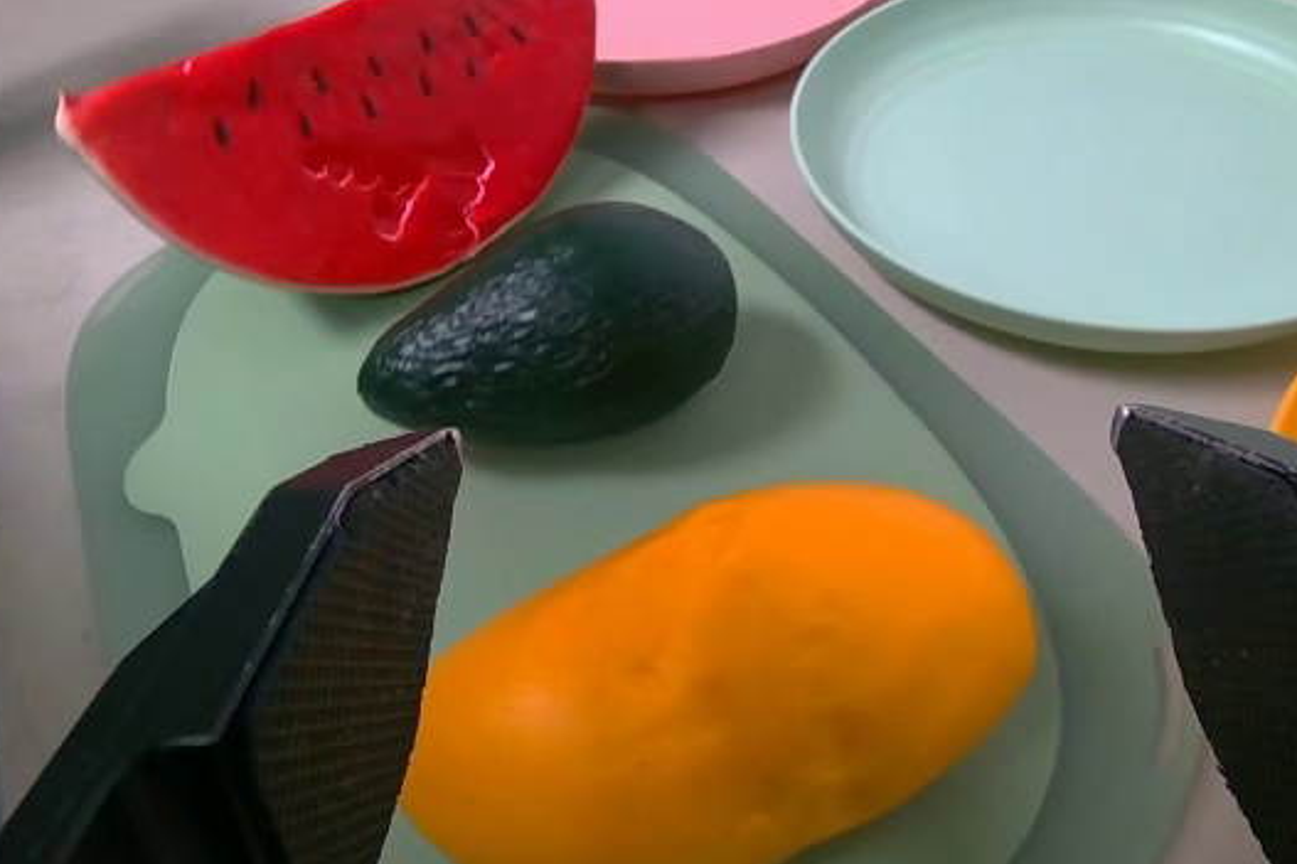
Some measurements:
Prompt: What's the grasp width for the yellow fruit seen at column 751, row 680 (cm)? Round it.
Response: It's about 6 cm across.

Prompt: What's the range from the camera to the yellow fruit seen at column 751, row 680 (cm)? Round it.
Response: Its depth is about 15 cm.

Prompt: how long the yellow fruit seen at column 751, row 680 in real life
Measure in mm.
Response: 105 mm end to end.

